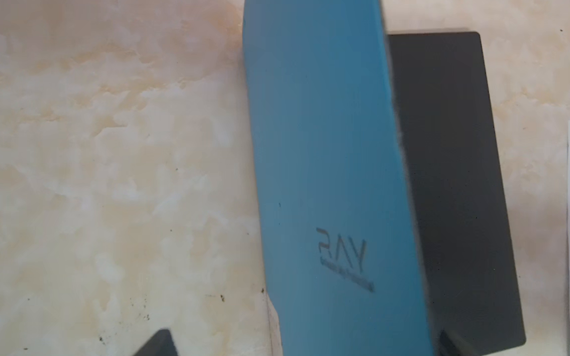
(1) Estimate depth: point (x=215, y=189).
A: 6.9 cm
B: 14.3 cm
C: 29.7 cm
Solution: C
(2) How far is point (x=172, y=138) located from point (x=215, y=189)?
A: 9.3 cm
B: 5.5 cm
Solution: B
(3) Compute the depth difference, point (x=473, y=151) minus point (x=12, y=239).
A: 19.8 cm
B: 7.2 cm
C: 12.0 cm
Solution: B
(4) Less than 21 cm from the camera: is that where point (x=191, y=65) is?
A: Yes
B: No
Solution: B
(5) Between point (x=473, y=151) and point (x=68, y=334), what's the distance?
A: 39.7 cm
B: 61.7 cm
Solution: A
